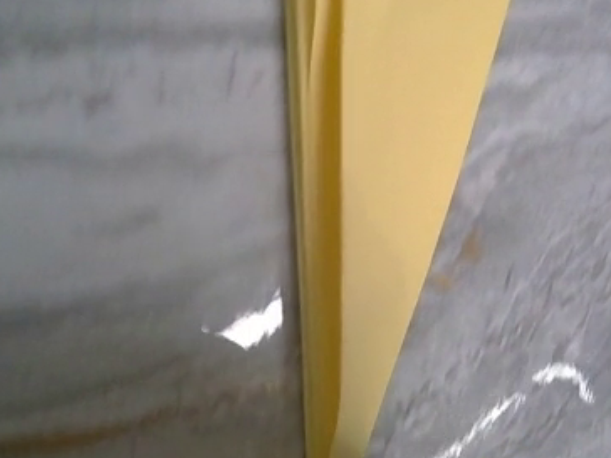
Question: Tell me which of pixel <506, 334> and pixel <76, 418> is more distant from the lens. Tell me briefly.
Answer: That's pixel <506, 334>.

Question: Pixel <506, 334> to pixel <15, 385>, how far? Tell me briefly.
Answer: Roughly 7.5 centimetres in a straight line.

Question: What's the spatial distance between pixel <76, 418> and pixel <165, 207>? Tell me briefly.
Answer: That's roughly 2.4 centimetres.

